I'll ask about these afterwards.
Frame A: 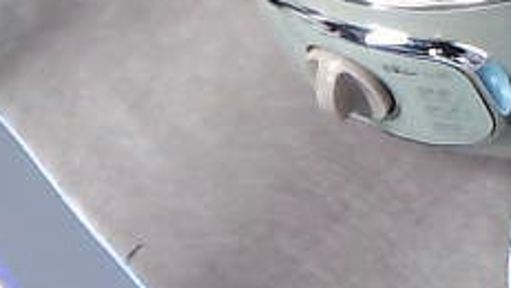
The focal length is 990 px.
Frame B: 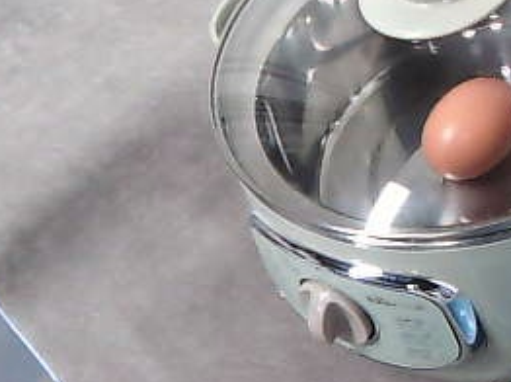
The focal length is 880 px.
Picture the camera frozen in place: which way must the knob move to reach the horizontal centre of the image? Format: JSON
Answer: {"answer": "left"}
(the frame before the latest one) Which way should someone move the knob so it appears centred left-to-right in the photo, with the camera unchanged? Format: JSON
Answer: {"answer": "left"}
